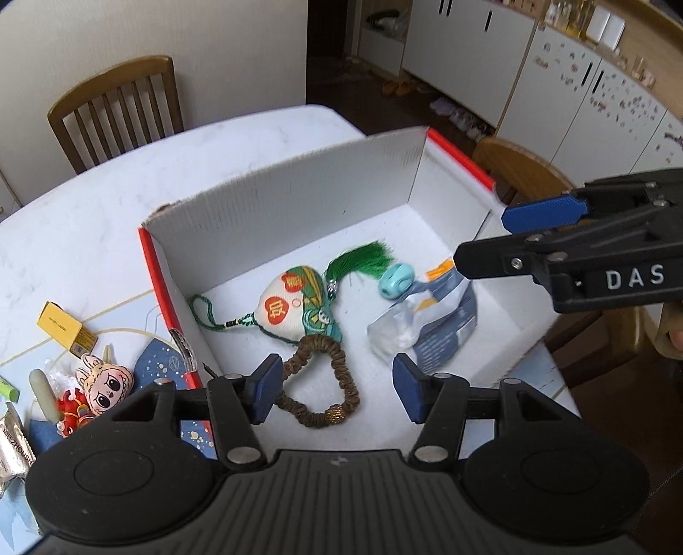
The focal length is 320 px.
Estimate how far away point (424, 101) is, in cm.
212.4
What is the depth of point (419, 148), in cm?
30.3
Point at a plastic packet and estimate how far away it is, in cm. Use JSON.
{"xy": [427, 324], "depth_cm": 22.6}
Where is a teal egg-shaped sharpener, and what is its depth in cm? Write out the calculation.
Location: (395, 280)
Endpoints: (381, 295), (411, 265)
Apparent size = √((411 - 381)² + (295 - 265)²) = 42 px
True size ≈ 3.9 cm
Depth = focal length × true size / apparent size = 320 × 3.9 / 42 = 29.7 cm
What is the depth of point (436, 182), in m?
0.313
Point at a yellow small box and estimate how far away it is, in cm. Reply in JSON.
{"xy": [64, 328], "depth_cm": 22.3}
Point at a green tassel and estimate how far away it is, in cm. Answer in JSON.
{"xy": [295, 308], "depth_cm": 24.5}
